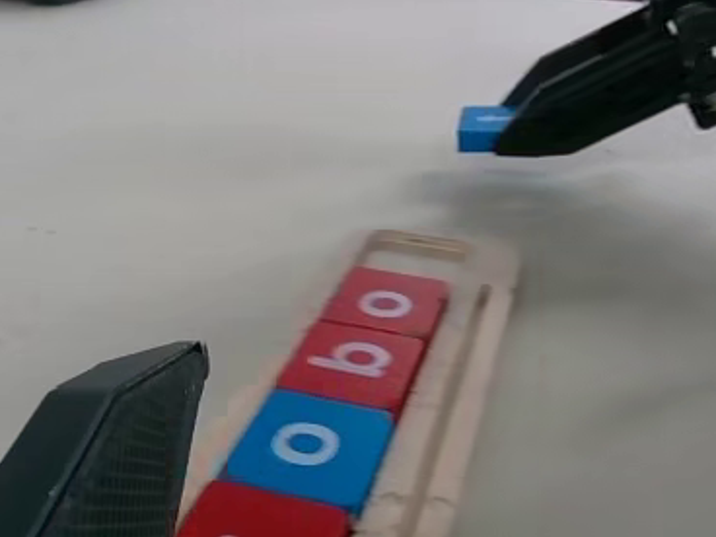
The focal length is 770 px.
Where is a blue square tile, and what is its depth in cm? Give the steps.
Pixel: (308, 448)
Edge pixels: (247, 429), (378, 465)
Span in the image = sqrt((378 - 247)**2 + (465 - 429)**2) = 136 px
Physical span ~ 3.3 cm
Distance from the camera = focal length * physical span / span in the image = 770 * 3.3 / 136 = 18.7 cm
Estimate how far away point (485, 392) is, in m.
0.216
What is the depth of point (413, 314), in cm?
23.2
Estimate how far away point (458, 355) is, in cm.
22.7
